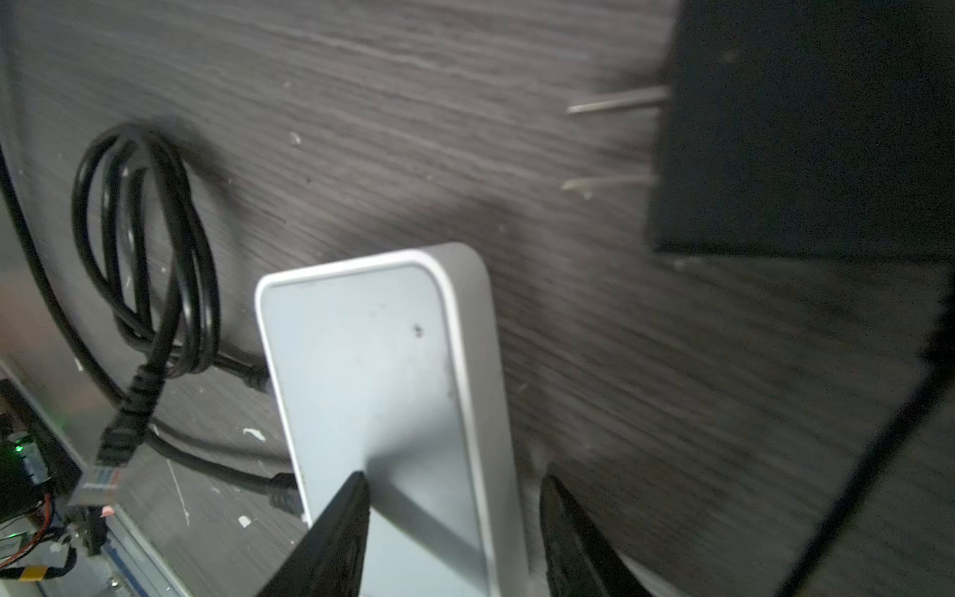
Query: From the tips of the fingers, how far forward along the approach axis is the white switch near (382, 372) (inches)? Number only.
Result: 0.2
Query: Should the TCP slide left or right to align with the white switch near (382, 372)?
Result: left
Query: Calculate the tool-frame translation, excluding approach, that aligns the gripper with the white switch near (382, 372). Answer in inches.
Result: 0.7 to the left, 1.4 up
